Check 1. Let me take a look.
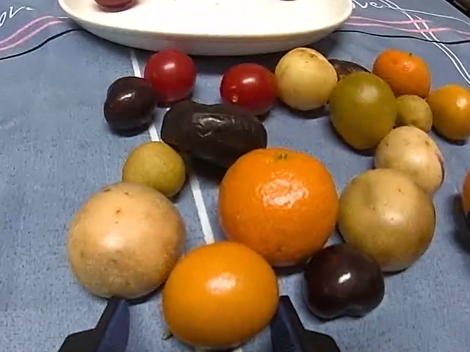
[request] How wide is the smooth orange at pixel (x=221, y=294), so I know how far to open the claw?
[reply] I'd estimate 3.7 cm.
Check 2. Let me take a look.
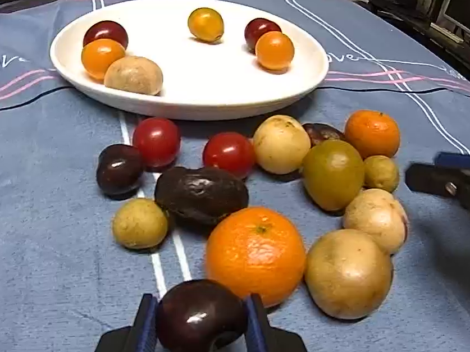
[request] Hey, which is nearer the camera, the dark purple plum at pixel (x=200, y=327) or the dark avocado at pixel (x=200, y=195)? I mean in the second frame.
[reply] The dark purple plum is closest.
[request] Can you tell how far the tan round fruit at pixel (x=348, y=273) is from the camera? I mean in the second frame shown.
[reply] Looks like 14.2 cm.
